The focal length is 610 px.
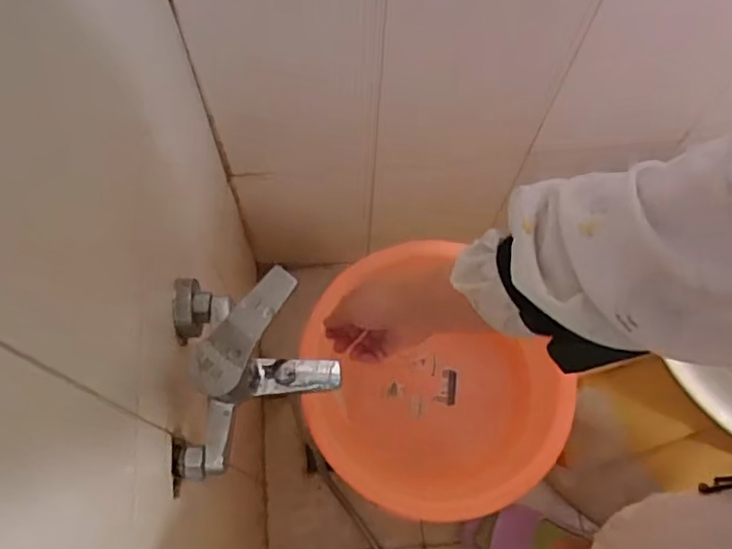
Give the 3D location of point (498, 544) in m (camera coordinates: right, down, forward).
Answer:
(0.231, 0.473, 1.082)

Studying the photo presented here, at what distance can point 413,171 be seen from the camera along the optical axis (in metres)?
0.96

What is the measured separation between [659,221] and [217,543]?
0.74m

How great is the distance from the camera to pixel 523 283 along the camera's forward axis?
383mm

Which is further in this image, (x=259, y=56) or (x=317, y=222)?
(x=317, y=222)

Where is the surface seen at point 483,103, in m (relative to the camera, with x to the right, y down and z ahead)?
(0.162, -0.238, 0.859)

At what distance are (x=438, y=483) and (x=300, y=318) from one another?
1.495ft

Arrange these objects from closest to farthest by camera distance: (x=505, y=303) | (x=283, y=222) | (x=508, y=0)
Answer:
1. (x=505, y=303)
2. (x=508, y=0)
3. (x=283, y=222)

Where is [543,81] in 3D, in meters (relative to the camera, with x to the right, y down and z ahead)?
(0.236, -0.259, 0.831)

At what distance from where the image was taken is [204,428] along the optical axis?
582mm

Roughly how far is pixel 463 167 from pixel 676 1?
0.35 meters

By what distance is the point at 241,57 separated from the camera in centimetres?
73.5

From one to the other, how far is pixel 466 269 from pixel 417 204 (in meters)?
0.59

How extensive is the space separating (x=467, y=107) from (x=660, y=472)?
619mm

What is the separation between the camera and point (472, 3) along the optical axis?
0.70 metres

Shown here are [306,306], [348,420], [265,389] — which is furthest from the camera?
[306,306]

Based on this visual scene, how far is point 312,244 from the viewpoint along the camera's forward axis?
1.10 meters

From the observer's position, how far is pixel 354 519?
110.0 cm

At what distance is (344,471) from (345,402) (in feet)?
0.36

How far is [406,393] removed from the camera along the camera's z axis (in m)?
0.88

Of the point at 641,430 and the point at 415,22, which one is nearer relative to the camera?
the point at 415,22

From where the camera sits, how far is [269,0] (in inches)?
26.21

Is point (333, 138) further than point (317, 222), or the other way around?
point (317, 222)
